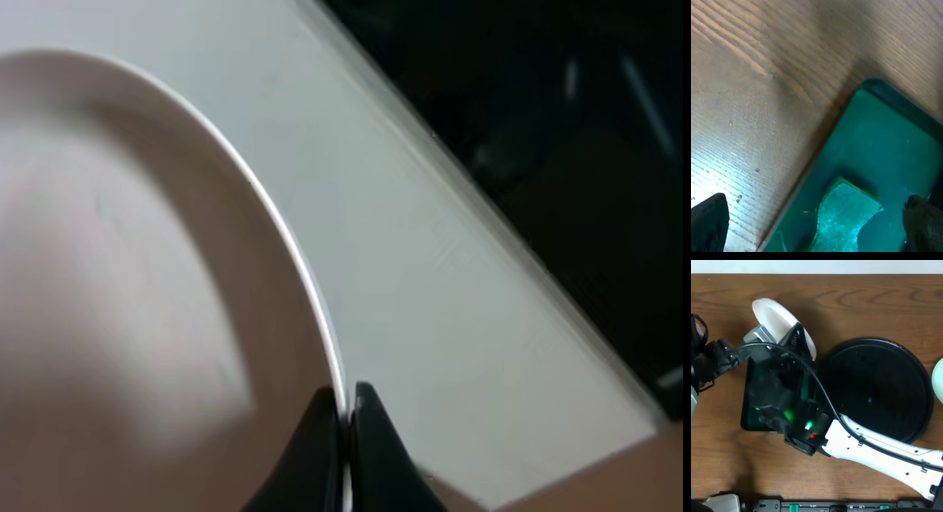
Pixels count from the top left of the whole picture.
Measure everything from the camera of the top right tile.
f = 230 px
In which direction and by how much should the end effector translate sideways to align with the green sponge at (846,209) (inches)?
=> Approximately 1.4 in right.
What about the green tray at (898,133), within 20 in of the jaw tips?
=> yep
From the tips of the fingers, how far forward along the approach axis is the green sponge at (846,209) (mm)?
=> Approx. 126 mm.
